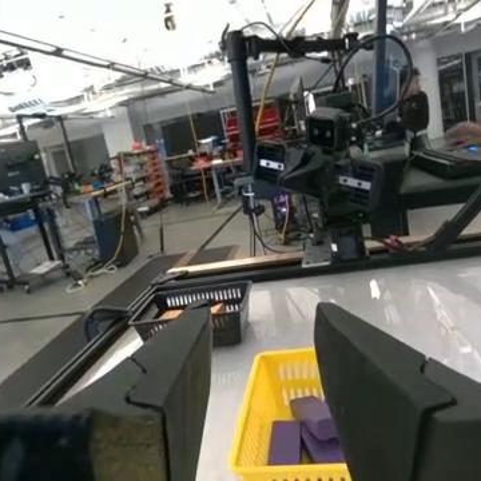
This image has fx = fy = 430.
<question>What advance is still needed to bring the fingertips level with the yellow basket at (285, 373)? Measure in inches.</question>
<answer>10.4 in</answer>
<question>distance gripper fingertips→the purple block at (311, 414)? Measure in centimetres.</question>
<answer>28.1 cm</answer>
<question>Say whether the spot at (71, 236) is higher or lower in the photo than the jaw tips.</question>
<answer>higher</answer>
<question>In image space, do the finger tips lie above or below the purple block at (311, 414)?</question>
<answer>above</answer>
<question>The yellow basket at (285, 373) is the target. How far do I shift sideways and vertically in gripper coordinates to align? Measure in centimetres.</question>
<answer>right 4.8 cm and down 21.1 cm</answer>
